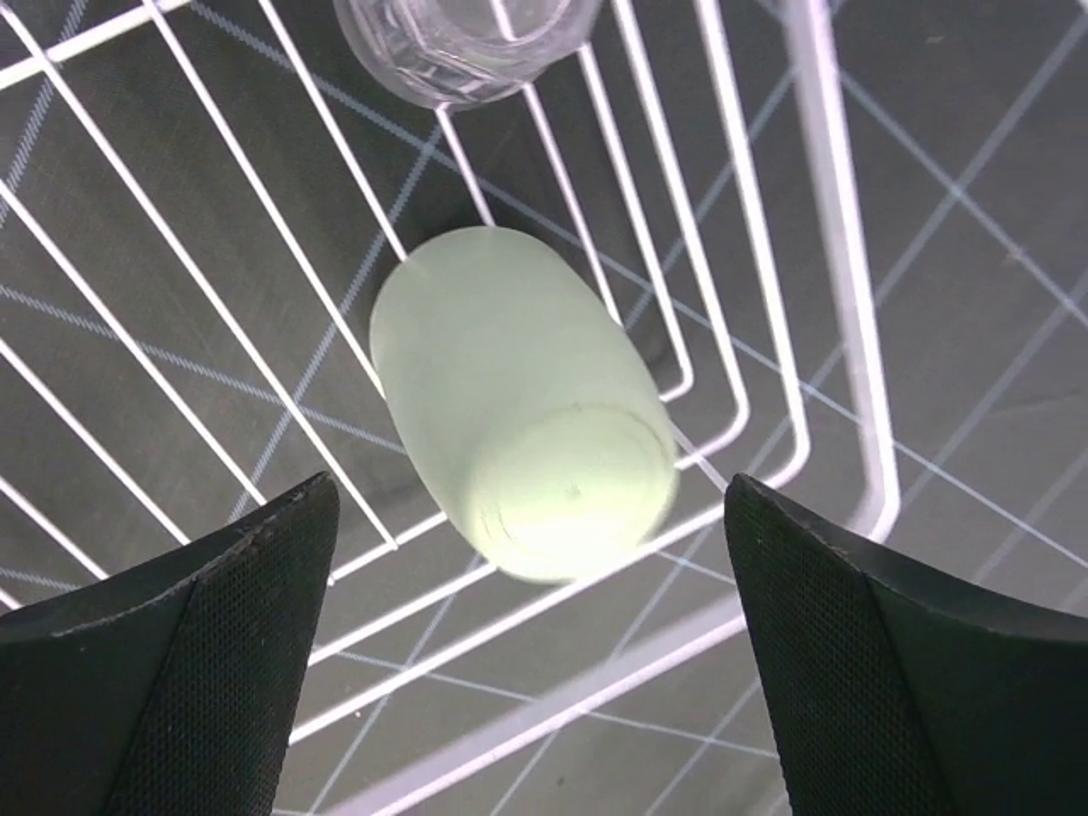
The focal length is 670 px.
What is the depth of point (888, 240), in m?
0.300
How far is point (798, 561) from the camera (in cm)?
11.2
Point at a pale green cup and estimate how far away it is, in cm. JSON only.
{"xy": [527, 408], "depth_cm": 14.6}
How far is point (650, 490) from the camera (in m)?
0.155
